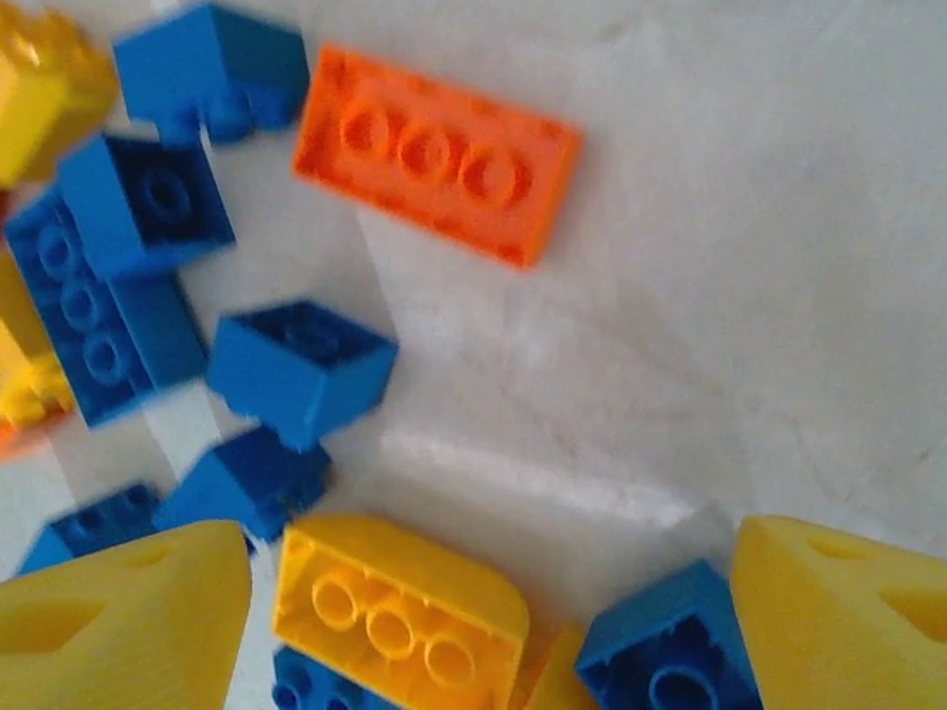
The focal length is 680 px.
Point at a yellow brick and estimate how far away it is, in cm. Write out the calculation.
Pixel: (23, 87)
Edge pixels: (25, 14), (25, 178)
Size in the image = 178 - 14 = 164 px
Real size: about 4.5 cm
Depth = focal length * real size / size in the image = 680 * 4.5 / 164 = 18.7 cm
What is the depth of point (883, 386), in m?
0.131
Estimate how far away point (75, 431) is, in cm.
22.8
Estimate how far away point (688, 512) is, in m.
0.150
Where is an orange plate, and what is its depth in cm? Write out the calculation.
Pixel: (472, 166)
Edge pixels: (410, 219), (454, 87)
Size in the image = sqrt((454 - 410)^2 + (219 - 87)^2) = 139 px
Real size: about 3.0 cm
Depth = focal length * real size / size in the image = 680 * 3.0 / 139 = 14.7 cm
